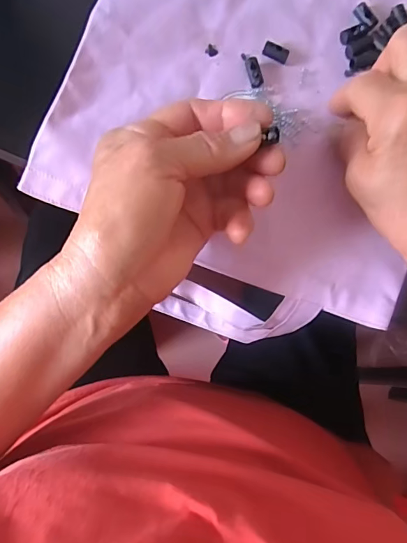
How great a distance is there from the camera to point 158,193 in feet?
0.712

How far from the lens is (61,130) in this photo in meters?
0.295

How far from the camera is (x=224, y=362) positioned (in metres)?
0.543

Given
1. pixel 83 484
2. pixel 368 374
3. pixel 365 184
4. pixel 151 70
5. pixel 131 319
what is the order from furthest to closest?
pixel 368 374 → pixel 151 70 → pixel 365 184 → pixel 131 319 → pixel 83 484

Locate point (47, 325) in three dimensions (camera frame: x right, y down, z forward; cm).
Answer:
(-8.2, 2.9, 21.9)

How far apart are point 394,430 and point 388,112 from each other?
3.243 feet

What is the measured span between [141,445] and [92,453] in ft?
0.102

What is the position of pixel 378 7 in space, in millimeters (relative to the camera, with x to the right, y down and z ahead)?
(123, -184, 341)

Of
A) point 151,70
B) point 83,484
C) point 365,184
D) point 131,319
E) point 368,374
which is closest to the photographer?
point 83,484

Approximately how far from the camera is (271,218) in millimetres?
296

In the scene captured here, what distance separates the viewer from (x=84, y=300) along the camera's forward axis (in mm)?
216

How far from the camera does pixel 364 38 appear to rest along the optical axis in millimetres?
335

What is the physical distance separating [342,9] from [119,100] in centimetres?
17.5

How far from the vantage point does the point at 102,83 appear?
311 millimetres

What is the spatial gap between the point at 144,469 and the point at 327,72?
296mm

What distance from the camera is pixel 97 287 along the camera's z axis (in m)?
0.214

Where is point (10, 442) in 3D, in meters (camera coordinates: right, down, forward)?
(-0.123, 0.109, 0.251)

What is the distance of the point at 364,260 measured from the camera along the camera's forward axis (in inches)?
11.66

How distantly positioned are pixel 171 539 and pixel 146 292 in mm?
124

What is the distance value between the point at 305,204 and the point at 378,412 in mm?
930

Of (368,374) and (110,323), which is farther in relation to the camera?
(368,374)

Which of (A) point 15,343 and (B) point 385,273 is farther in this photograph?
(B) point 385,273
